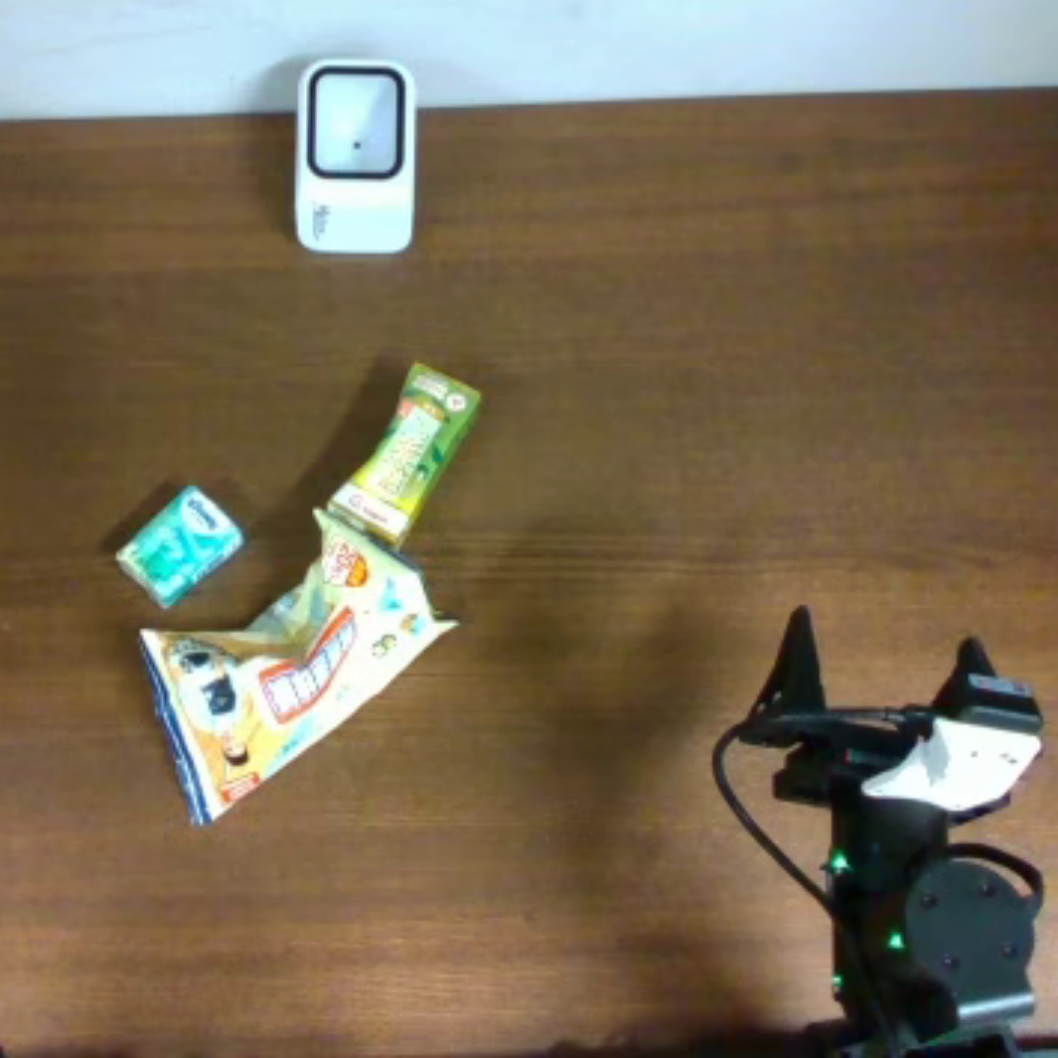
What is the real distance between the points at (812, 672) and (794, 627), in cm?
3.8
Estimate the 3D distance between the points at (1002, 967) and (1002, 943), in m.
0.01
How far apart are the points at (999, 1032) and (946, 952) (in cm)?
10.1
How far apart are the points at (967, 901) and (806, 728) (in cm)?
12.5
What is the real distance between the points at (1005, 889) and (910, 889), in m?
0.04
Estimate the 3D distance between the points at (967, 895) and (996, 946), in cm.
2.3
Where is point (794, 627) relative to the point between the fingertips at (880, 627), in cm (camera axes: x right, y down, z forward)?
-5.3, -0.1, -1.3
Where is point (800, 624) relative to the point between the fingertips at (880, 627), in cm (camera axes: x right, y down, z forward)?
-5.1, -0.3, -1.9
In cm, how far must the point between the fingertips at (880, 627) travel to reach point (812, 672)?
7.3
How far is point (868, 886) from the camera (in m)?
0.68
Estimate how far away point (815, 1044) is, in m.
0.72
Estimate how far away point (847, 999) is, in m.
0.69
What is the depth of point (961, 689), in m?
0.76
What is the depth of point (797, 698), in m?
0.70
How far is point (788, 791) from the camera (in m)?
0.73
